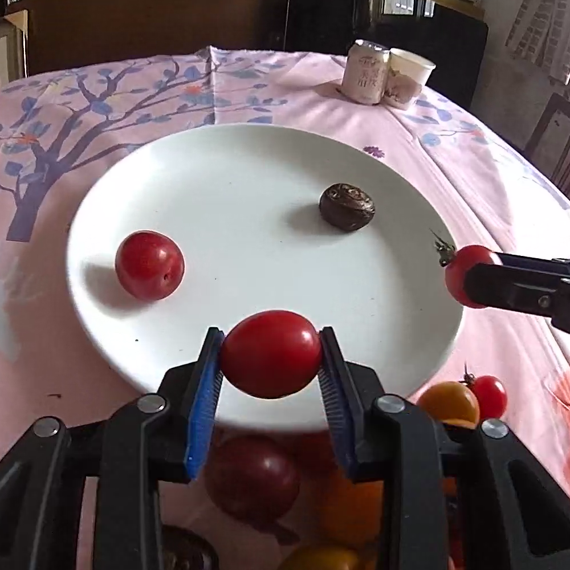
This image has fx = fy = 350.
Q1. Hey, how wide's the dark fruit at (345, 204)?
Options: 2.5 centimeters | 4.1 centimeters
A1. 4.1 centimeters

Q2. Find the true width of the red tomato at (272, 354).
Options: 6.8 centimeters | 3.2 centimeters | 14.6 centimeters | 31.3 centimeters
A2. 3.2 centimeters

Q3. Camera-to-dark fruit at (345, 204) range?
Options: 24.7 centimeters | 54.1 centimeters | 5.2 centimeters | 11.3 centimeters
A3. 24.7 centimeters

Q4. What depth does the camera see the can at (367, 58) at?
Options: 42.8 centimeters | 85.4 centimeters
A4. 42.8 centimeters

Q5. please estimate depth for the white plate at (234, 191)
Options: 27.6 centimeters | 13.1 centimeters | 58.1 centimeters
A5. 27.6 centimeters

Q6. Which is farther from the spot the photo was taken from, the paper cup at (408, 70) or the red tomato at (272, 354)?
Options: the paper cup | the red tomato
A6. the paper cup

